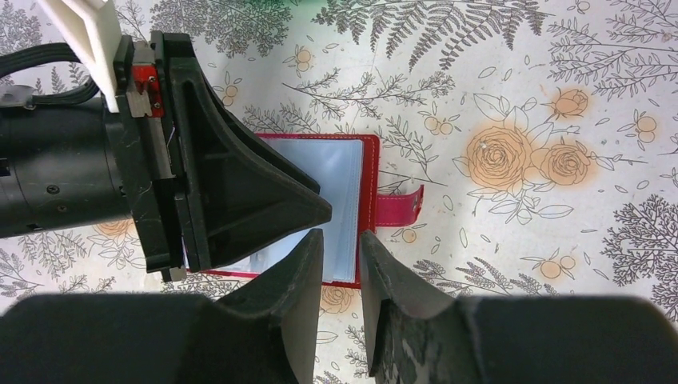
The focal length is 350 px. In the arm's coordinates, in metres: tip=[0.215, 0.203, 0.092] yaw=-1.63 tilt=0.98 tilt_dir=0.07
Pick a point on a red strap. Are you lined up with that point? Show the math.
Red strap: pixel (399, 208)
Spot straight below the gripper: (366, 234)
Offset right in the picture ~ 0.023 m
Offset up in the picture ~ 0.017 m
Picture right, in the arm's axes = (cos(yaw), sin(yaw)) = (cos(-1.63), sin(-1.63)) = (-0.059, -0.998)
Picture up, in the arm's axes = (-sin(yaw), cos(yaw)) = (0.998, -0.059)
Move = offset right * picture right + offset up * picture up = 0.023 * (-0.059, -0.998) + 0.017 * (0.998, -0.059) = (0.016, -0.024) m
New position = tip + move = (0.215, 0.203) + (0.016, -0.024) = (0.231, 0.179) m
Length of the move = sqrt(0.016**2 + (-0.024)**2) = 0.029 m
Lined up (within 0.02 m)? 0.029 >= 0.02, so no
